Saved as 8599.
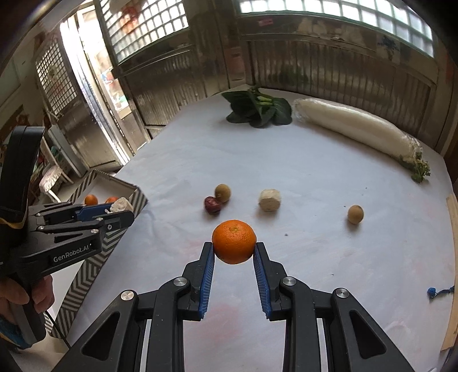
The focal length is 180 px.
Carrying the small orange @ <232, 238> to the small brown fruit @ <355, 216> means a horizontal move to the right in the frame.
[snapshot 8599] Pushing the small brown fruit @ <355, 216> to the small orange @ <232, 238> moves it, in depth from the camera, closer
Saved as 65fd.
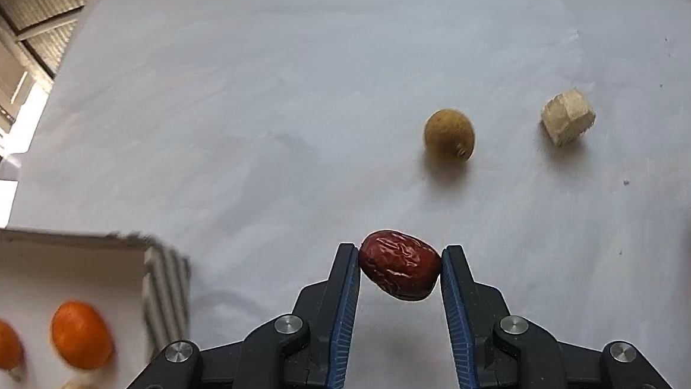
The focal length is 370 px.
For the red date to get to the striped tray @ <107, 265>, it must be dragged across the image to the left.
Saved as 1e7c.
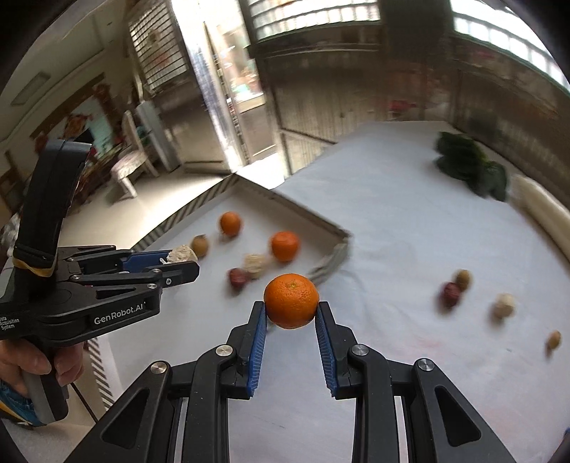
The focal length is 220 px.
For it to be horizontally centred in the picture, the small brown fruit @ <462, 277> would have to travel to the left.
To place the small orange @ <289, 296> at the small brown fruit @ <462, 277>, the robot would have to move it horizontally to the right in the image.
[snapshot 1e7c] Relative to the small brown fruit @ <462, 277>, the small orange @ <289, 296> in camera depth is closer.
